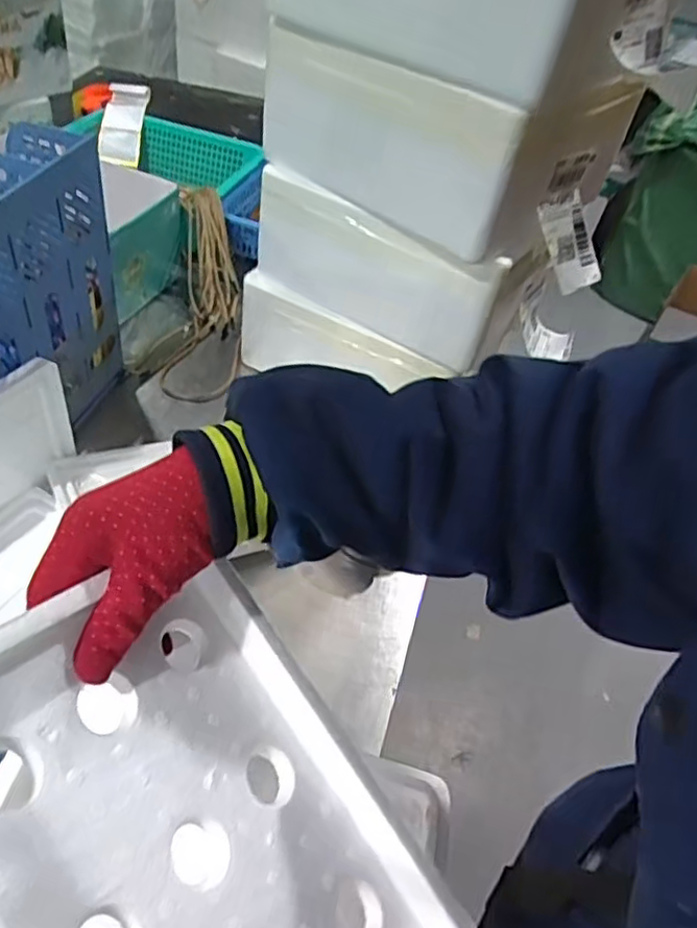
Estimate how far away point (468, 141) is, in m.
0.610
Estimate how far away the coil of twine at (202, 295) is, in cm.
100.0
